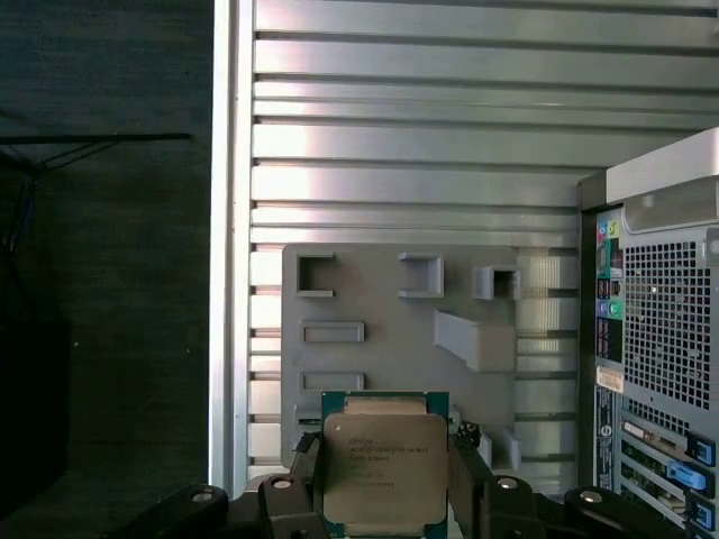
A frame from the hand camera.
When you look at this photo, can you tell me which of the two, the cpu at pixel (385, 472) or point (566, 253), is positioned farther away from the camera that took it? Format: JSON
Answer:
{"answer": "point (566, 253)"}
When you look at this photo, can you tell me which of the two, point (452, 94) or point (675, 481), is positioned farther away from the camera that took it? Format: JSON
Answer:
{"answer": "point (452, 94)"}
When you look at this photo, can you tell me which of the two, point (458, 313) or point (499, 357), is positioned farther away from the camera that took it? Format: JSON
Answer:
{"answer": "point (458, 313)"}
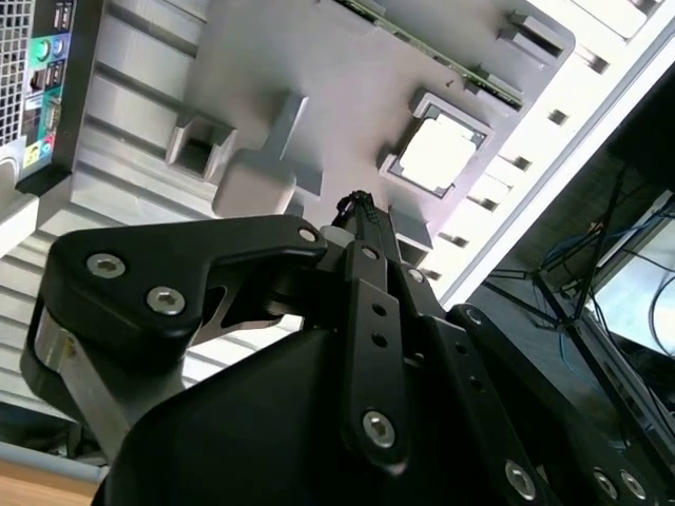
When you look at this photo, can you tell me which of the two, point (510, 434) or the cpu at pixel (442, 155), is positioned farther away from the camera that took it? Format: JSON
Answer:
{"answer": "cpu at pixel (442, 155)"}
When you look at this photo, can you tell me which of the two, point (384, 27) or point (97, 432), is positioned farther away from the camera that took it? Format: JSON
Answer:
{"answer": "point (384, 27)"}
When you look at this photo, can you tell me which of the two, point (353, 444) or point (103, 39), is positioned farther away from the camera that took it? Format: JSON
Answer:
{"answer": "point (103, 39)"}
